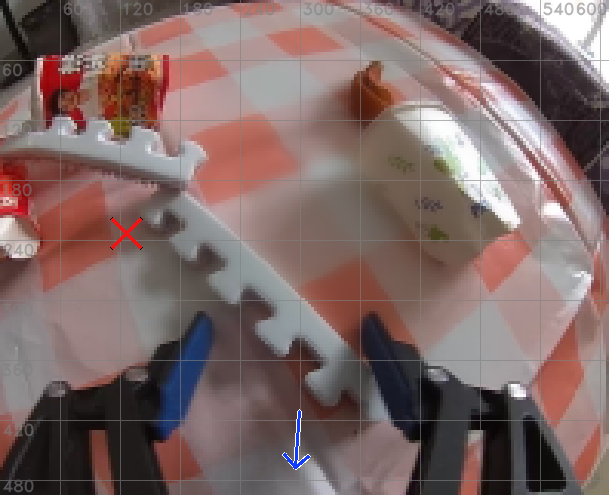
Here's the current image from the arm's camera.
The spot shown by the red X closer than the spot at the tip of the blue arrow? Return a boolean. false
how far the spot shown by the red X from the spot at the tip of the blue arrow 5.4 inches
